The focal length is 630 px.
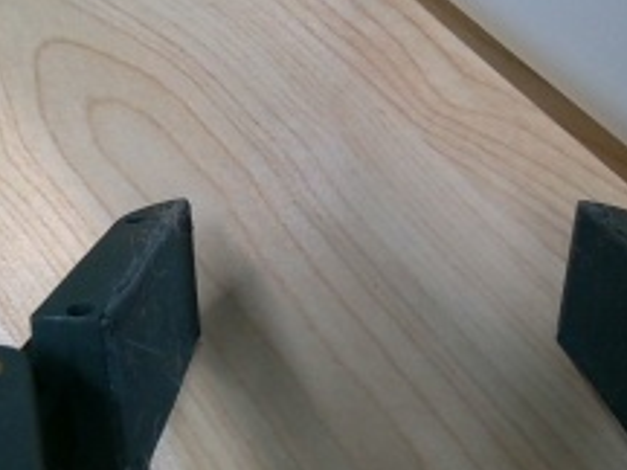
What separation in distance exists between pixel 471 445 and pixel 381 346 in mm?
21

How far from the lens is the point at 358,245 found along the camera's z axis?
11.3cm

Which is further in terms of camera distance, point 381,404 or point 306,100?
point 306,100

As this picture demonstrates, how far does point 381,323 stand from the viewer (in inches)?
4.18

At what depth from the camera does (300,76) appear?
0.13 m

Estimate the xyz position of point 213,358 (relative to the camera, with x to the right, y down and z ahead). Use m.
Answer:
(-0.016, 0.020, 0.104)

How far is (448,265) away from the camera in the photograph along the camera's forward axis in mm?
111

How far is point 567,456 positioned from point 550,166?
2.11 inches

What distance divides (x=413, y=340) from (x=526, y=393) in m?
0.02

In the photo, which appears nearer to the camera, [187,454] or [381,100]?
[187,454]

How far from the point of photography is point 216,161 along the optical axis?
0.12 metres

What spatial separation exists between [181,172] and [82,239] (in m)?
0.02

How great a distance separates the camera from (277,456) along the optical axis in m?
0.10

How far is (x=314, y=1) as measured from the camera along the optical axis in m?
0.14

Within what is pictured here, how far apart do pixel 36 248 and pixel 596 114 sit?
0.337ft

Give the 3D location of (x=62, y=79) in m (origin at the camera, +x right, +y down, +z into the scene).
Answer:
(-0.052, -0.033, 0.133)

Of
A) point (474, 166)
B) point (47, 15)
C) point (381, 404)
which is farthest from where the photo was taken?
point (47, 15)

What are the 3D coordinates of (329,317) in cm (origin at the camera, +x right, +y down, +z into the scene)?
(0.3, 1.4, 10.7)

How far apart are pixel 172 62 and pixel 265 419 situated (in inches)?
3.06

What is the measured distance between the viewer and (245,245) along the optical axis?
0.11 m

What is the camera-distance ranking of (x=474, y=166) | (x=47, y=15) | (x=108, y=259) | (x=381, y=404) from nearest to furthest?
(x=108, y=259) → (x=381, y=404) → (x=474, y=166) → (x=47, y=15)

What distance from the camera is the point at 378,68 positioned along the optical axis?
133mm
